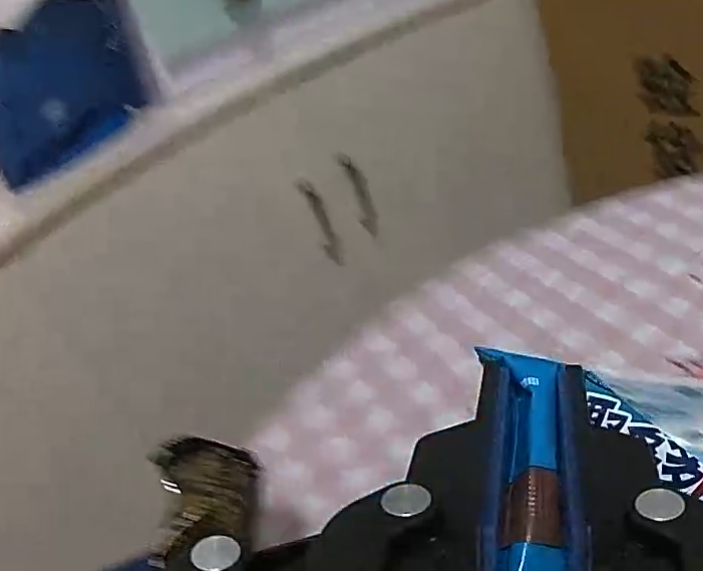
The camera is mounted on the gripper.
### I want to know how far pixel 506,121 is from the camera.
a. 99.4 centimetres b. 176.0 centimetres c. 311.4 centimetres d. 551.2 centimetres
a

### How far does pixel 124,14 lie from the point of view of this shot?
a. 126.4 centimetres b. 72.2 centimetres
b

### Pixel 671,283 or pixel 164,409, farther from camera?
a. pixel 164,409 b. pixel 671,283
a

### Along the viewing direction, how far away is pixel 388,97?
a. 159.3 centimetres b. 302.6 centimetres c. 83.8 centimetres
c

### Less than 40 centimetres between the lens and pixel 590,49?
a. Yes b. No
b

### What's the camera's distance to pixel 209,28?
a. 338.5 centimetres b. 160.4 centimetres c. 76.0 centimetres d. 36.0 centimetres
c

